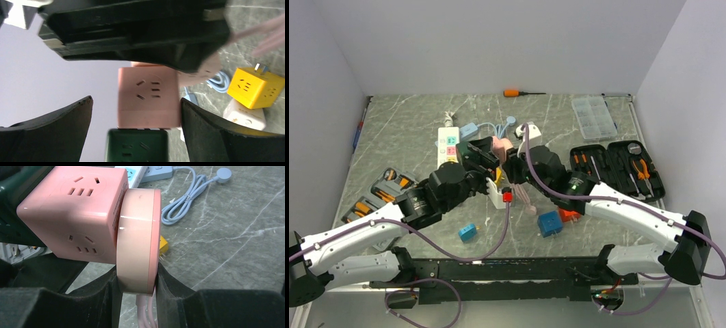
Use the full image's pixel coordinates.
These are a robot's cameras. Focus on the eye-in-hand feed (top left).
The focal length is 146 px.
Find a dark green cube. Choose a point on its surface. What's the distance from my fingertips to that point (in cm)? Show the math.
Where the fingertips would meet: pixel (136, 98), depth ≈ 14.9 cm
Dark green cube: pixel (136, 145), depth ≈ 12.2 cm
Ahead = object depth - fingertip depth = 12.2 - 14.9 = -2.7 cm
Right of the fingertips ≈ 0.1 cm
Down from the fingertips ≈ 3.6 cm
Total distance = √(ahead² + right² + down²) = √((-2.7)² + 0.1² + 3.6²) = 4.5 cm
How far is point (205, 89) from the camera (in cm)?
45.0
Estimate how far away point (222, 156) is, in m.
0.069
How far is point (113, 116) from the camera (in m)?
0.644
